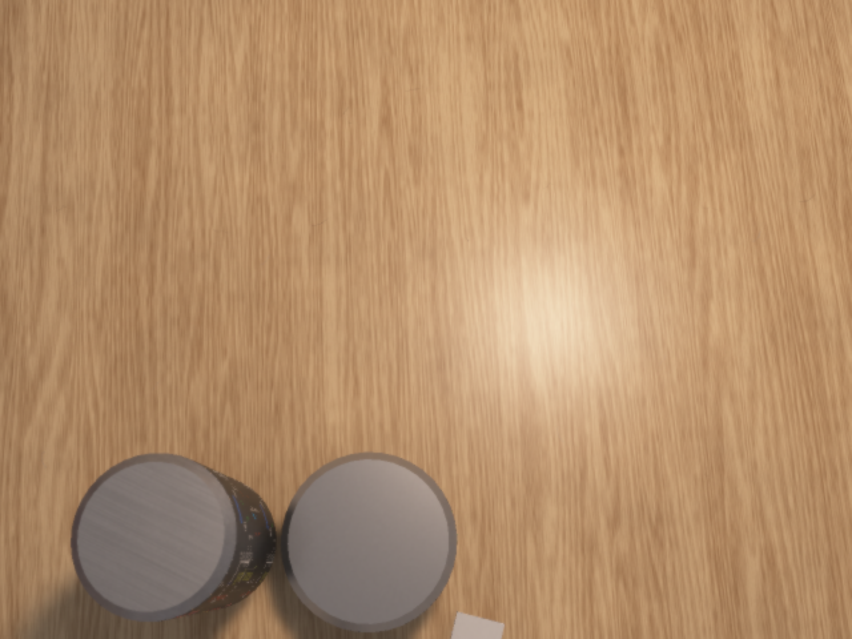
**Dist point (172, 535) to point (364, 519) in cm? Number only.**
11.2

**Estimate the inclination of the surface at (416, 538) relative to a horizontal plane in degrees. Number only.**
0

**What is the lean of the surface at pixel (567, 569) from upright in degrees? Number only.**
90

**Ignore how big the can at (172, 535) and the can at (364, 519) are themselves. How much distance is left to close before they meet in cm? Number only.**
0.6

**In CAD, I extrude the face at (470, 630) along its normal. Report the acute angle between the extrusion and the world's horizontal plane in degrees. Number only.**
90

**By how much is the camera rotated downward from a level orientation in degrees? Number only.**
76

